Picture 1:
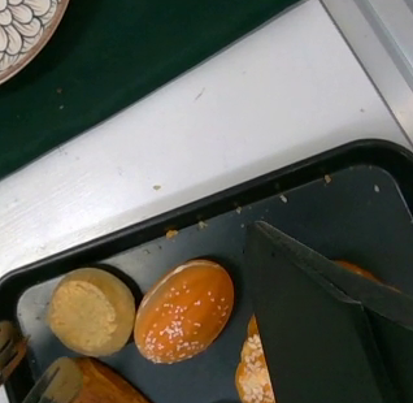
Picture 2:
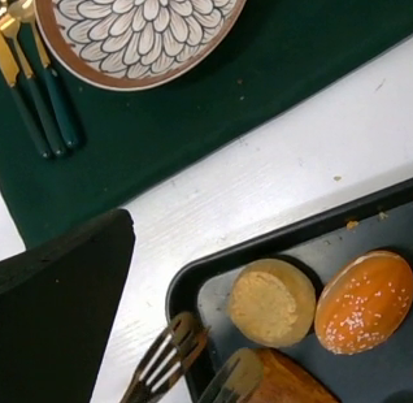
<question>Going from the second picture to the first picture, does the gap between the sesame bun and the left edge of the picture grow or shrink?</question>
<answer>Shrink</answer>
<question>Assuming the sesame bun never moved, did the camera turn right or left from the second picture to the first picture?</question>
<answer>Right</answer>
